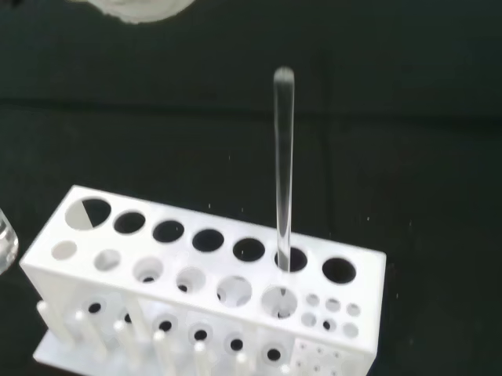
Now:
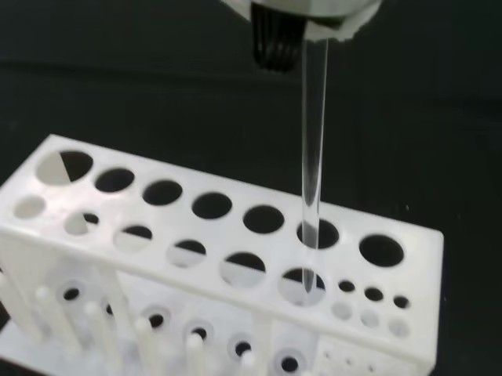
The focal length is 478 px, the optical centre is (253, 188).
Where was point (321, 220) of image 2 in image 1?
[292, 248]
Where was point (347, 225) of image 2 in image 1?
[312, 251]
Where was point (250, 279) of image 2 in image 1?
[240, 288]
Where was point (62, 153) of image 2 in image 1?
[84, 201]
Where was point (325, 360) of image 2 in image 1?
[302, 352]
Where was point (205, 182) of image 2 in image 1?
[202, 221]
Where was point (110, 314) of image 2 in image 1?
[129, 323]
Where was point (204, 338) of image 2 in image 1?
[205, 339]
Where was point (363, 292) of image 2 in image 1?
[325, 304]
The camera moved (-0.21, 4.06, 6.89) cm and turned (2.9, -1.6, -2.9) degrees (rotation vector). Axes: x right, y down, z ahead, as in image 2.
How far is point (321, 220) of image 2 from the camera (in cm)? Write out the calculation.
Same point in image 1: (292, 248)
Lens distortion: small
With the camera's turn undone = (292, 248) rotated by (-2.9, 1.6, 2.9) degrees = (302, 275)
Shift in y = 275 - 220 = 55 px
Pixels from centre = 275 - 188 = 87 px
Depth = (focal length * move down - pixels from centre * move ahead) / shift = (478 * 4.06 - 87 * 6.89) / 55 = (1940.68 - 599.43) / 55 = 1341.25 / 55 = 24.4 cm
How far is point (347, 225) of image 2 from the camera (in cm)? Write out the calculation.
Same point in image 1: (312, 251)
Lens distortion: small
With the camera's turn undone = (312, 251) rotated by (-2.9, 1.6, 2.9) degrees = (322, 279)
Shift in y = 279 - 225 = 54 px
Pixels from centre = 279 - 188 = 91 px
Depth = (focal length * move down - pixels from centre * move ahead) / shift = (478 * 4.06 - 91 * 6.89) / 54 = (1940.68 - 626.99) / 54 = 1313.69 / 54 = 24.3 cm
